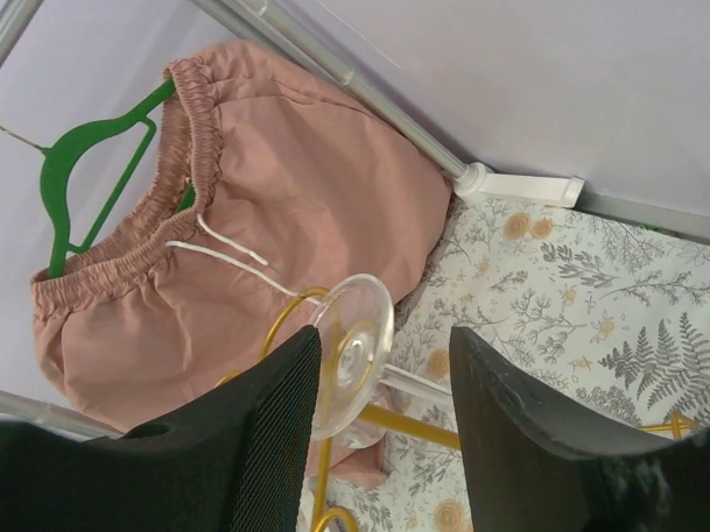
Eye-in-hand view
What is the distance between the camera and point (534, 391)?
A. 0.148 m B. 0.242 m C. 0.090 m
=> C
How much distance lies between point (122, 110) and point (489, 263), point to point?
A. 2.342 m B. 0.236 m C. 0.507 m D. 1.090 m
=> C
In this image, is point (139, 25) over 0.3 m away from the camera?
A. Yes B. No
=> A
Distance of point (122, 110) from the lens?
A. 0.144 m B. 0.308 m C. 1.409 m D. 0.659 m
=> D
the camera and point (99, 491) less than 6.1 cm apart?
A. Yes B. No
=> A
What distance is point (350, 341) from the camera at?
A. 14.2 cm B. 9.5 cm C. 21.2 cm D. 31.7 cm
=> C
